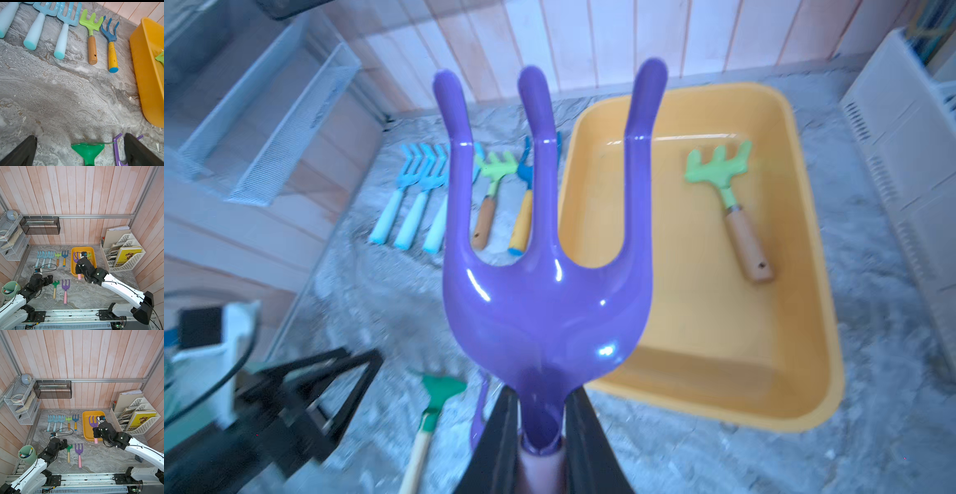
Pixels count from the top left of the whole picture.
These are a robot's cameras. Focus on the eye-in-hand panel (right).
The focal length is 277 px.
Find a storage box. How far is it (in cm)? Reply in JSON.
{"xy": [699, 320], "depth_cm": 31.0}
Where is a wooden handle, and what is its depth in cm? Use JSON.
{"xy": [748, 245], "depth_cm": 30.8}
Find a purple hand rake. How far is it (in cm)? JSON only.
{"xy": [546, 274], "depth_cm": 9.5}
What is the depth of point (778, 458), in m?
0.25
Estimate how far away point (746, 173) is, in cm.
36.0
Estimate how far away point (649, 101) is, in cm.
9.5
